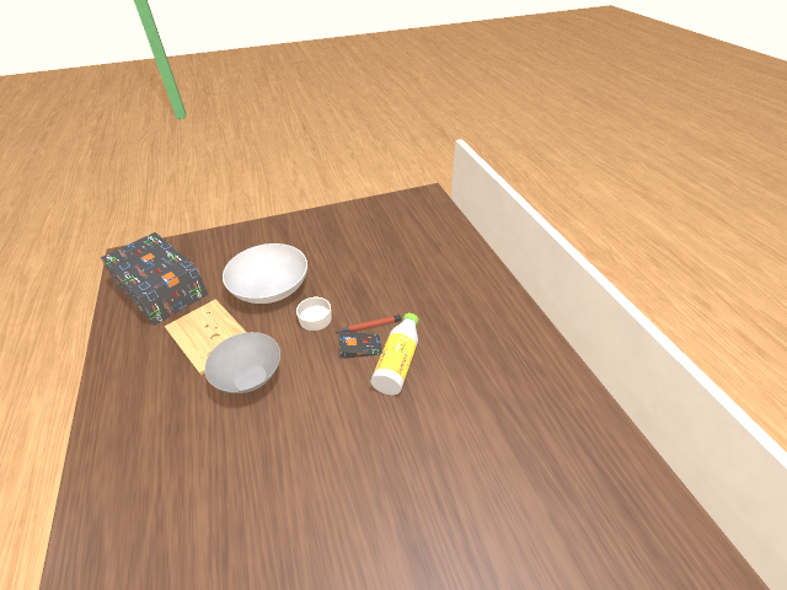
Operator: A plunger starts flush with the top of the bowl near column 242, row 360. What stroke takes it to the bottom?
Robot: 2.1 inches
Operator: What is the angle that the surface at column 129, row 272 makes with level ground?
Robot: 0°
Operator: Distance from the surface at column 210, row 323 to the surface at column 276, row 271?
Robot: 7.7 inches
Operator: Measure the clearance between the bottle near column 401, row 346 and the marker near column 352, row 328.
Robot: 0.7 inches
